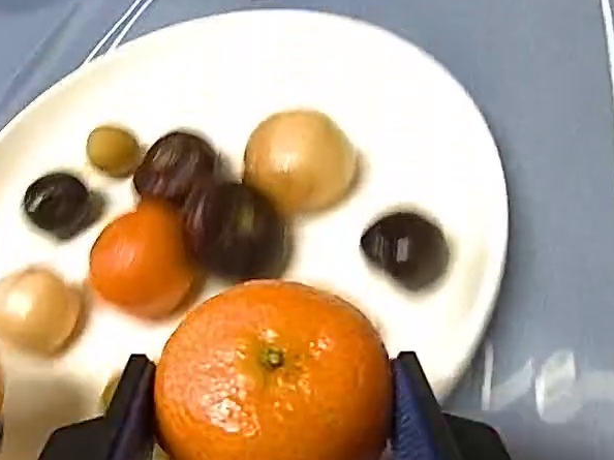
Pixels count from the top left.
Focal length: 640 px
If you slide a sheet of paper down over the printed photo from its top edge, which of the small dark fruit at (402, 245) or the bright orange mandarin at (271, 385) gets hidden first?
Answer:
the small dark fruit
Is it false that the bright orange mandarin at (271, 385) is closer to the camera than the small dark fruit at (402, 245)?
Answer:
no
Suppose the bright orange mandarin at (271, 385) stays put and the small dark fruit at (402, 245) is blown toward it. Would the small dark fruit at (402, 245) drift to the right in the photo?
Answer:
no
Suppose the small dark fruit at (402, 245) gets packed so it sits right over the bright orange mandarin at (271, 385). In the photo, does the small dark fruit at (402, 245) move left or right?
Answer:
left
